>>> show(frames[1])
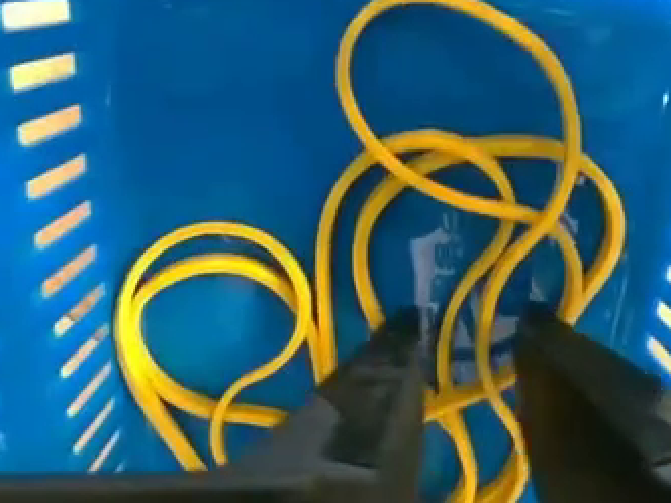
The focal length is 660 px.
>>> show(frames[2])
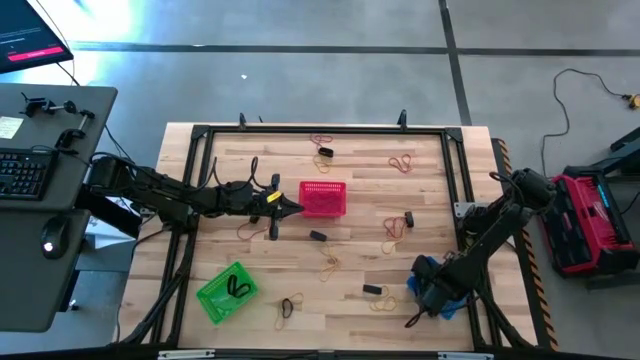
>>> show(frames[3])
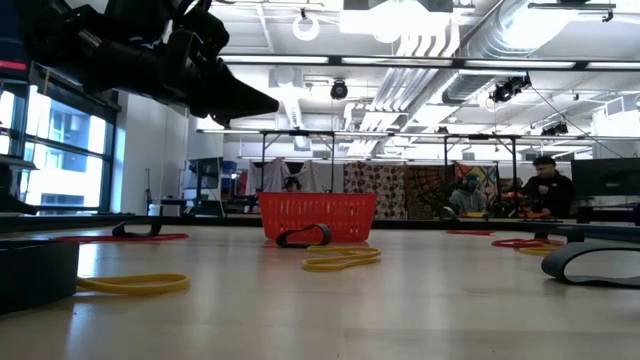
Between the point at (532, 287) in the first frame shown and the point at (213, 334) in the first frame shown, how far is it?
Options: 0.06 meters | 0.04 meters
0.06 meters
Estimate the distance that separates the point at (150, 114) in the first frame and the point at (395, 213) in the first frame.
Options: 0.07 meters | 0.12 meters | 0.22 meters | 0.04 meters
0.04 meters
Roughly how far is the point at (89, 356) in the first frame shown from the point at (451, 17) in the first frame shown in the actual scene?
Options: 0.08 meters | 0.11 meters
0.08 meters
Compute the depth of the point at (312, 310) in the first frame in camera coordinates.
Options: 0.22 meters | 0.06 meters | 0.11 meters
0.11 meters
